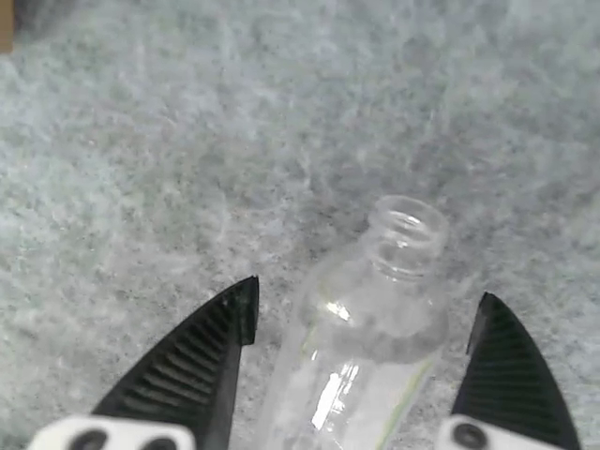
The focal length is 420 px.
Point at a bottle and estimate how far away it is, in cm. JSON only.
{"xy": [367, 332], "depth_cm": 13.5}
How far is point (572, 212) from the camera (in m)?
0.123
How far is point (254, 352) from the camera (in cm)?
15.4
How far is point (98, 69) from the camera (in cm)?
11.5
